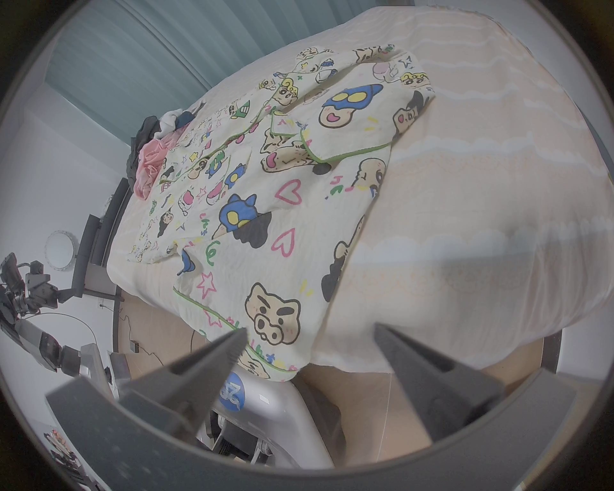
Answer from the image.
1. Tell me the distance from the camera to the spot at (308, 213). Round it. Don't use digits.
twelve centimetres
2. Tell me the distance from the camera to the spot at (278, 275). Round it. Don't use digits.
twelve centimetres
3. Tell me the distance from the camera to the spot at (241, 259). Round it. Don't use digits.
fourteen centimetres
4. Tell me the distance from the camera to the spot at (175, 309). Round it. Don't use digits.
twenty centimetres
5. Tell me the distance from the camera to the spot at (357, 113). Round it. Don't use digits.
ten centimetres
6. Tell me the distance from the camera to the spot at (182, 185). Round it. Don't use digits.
twenty-four centimetres
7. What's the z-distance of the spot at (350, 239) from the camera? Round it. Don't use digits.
eleven centimetres
